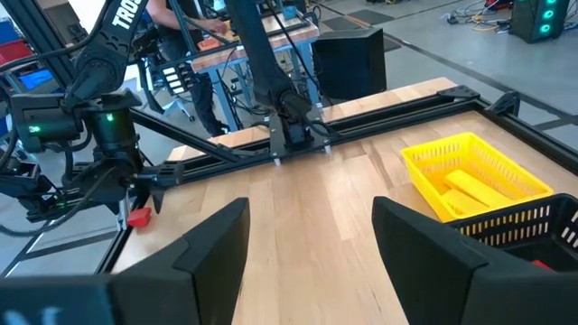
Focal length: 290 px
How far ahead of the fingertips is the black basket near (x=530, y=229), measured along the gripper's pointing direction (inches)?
7.3 in ahead.
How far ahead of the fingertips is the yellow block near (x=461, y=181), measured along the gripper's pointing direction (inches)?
11.2 in ahead.
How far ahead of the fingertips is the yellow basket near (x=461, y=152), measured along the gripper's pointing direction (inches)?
12.9 in ahead.
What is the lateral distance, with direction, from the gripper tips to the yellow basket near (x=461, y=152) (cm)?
25.7 cm to the right or so.
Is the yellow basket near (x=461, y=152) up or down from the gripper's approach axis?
You'd move down.
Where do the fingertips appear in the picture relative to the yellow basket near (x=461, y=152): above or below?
In the picture, the fingertips are below the yellow basket near (x=461, y=152).
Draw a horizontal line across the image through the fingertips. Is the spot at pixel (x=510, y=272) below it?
Yes.
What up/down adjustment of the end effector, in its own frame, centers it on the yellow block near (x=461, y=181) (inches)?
In gripper coordinates, the vertical correction needed to align with the yellow block near (x=461, y=181) is 4.7 in down.
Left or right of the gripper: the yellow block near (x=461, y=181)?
I'm going with right.
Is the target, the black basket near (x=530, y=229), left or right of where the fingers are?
Right, judging by the image.
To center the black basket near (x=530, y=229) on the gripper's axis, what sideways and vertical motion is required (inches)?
Move the gripper 10.5 in to the right and 5.3 in down.
